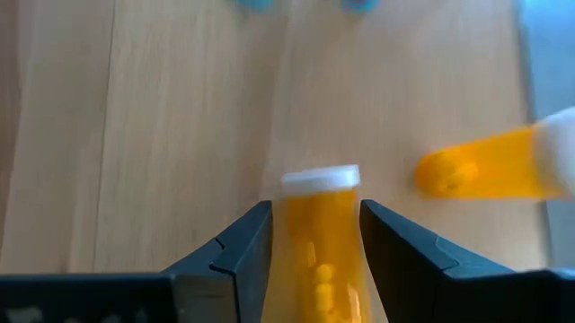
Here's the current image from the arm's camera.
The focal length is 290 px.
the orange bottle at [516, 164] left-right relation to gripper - Right.
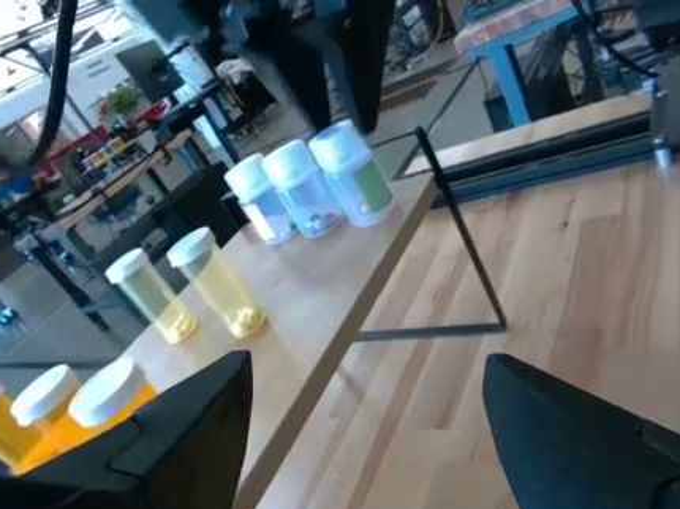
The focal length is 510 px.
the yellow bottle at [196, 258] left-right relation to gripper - Left.
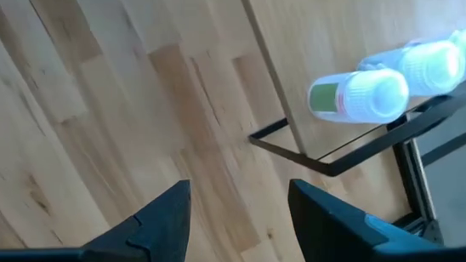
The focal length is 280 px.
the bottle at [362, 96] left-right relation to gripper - Right.
